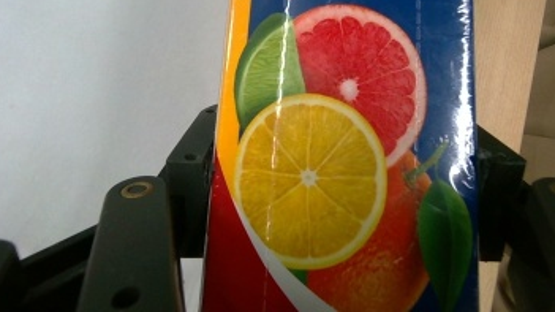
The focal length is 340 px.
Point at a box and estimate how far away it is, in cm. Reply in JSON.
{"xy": [342, 214], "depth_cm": 7.0}
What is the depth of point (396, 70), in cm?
7.4
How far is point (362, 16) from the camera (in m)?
0.077
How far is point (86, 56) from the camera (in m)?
0.190
